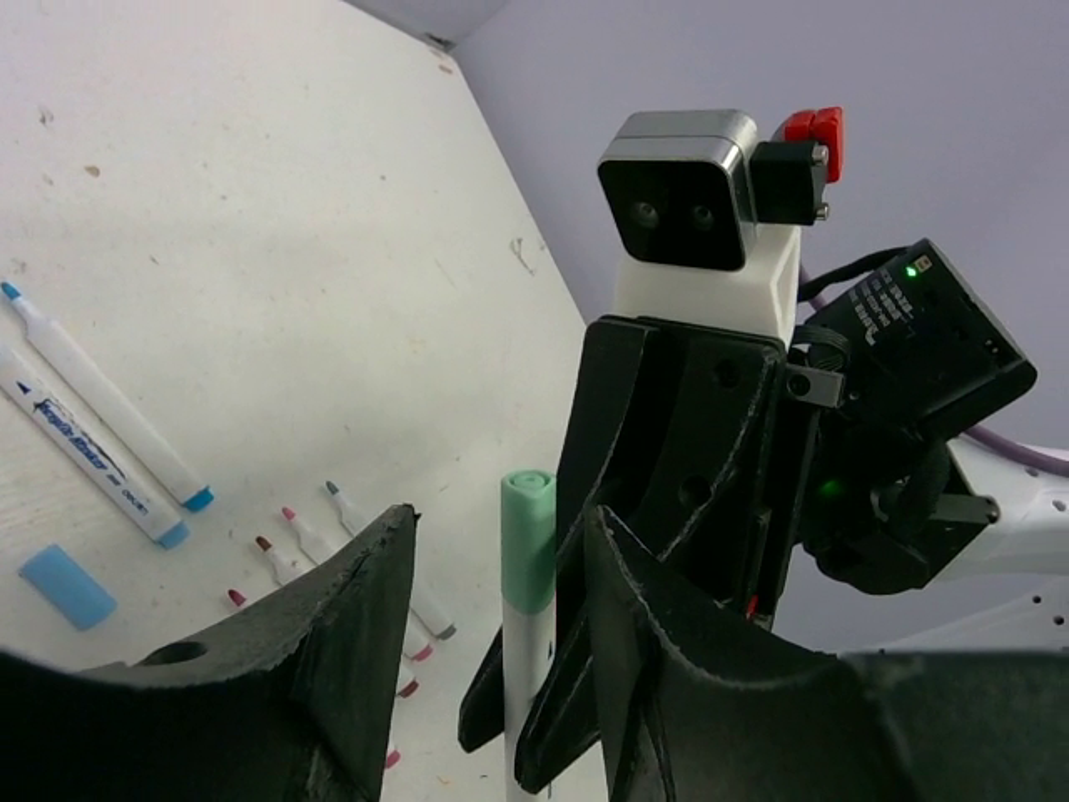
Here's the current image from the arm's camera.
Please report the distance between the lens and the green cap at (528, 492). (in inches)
5.3

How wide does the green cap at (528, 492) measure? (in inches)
0.5

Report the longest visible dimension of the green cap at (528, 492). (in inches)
1.3

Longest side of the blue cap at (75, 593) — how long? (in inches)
1.2

